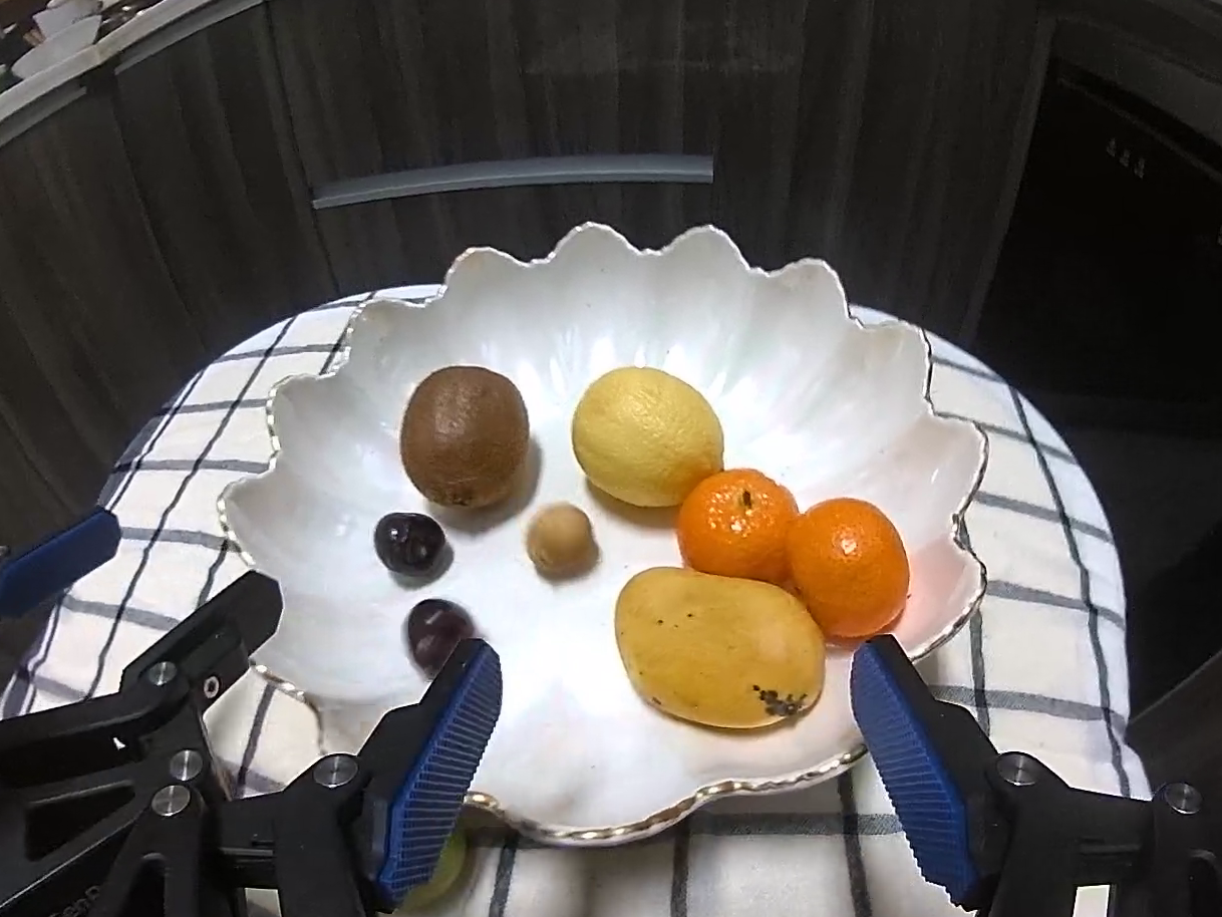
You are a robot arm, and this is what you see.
If a tool must reach the lemon from the side facing the kiwi, is that left or right, from the camera's view?
left

Facing the camera, which way do I nudge the kiwi so it gets nearer the lemon, my left or right?
left

